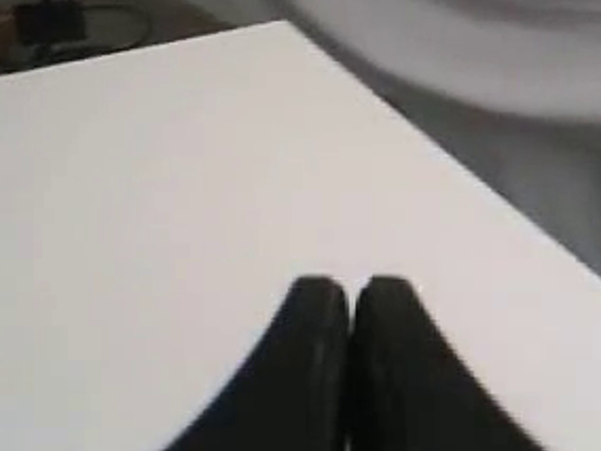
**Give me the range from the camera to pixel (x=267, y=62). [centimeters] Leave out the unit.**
102.8

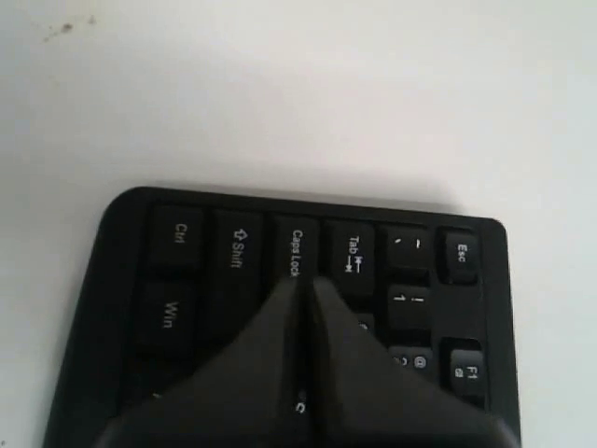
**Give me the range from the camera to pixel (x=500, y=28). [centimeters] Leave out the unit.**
21.2

